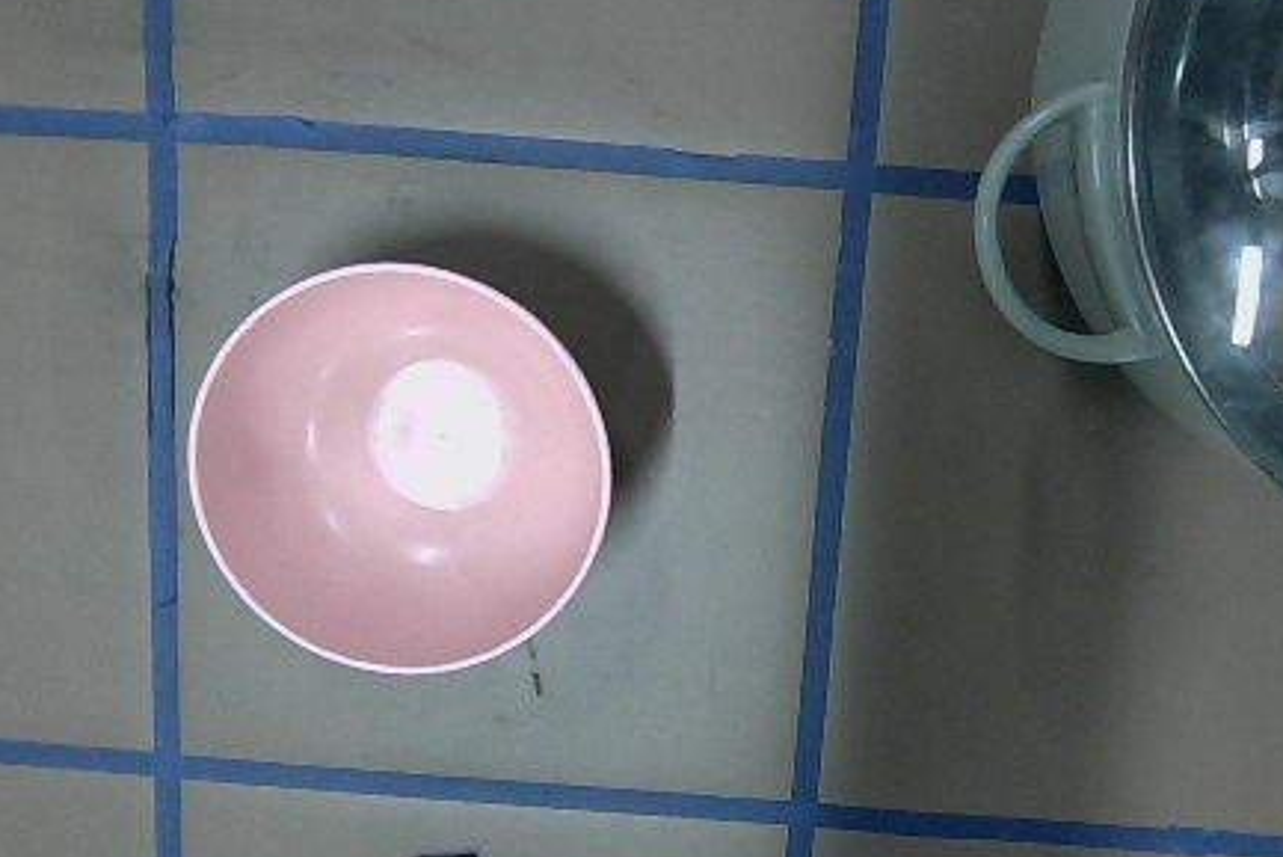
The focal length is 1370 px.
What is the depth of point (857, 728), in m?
0.51
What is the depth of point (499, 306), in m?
0.44
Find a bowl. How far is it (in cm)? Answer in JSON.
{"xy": [398, 434], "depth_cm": 48.1}
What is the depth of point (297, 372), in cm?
45.9
